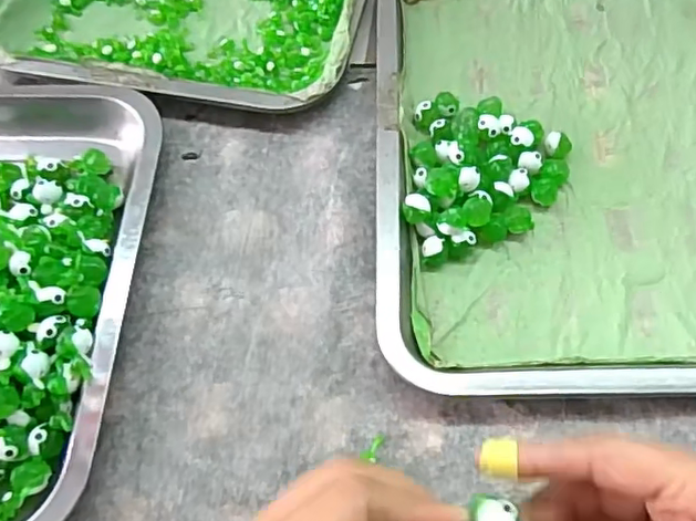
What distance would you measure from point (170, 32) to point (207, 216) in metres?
0.152

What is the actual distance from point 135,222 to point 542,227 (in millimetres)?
224

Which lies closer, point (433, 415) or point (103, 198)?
point (433, 415)

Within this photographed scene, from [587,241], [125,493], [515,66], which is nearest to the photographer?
[125,493]

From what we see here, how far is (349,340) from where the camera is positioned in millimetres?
333

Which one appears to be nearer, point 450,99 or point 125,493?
point 125,493

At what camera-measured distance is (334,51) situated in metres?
0.398

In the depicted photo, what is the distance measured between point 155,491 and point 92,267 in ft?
0.379

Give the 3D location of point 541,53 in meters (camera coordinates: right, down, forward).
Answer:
(0.130, -0.138, 0.410)

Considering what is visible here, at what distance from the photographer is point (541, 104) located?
39.3 cm

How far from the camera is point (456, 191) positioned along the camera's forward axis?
350 millimetres

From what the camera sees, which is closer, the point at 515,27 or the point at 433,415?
the point at 433,415

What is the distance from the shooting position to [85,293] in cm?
33.3

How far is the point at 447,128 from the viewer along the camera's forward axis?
0.374 meters

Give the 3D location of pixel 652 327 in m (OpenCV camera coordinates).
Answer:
(0.159, 0.035, 0.323)

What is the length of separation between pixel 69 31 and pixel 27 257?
0.190m

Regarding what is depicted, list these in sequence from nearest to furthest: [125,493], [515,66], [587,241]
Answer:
[125,493] < [587,241] < [515,66]

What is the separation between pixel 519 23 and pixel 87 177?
0.294 metres

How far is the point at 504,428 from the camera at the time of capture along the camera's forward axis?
0.309 metres

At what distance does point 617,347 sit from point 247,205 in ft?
0.715

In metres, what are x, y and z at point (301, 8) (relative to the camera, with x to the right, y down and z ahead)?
(-0.031, -0.175, 0.437)

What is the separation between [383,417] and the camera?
0.316 m

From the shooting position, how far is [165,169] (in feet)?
1.271
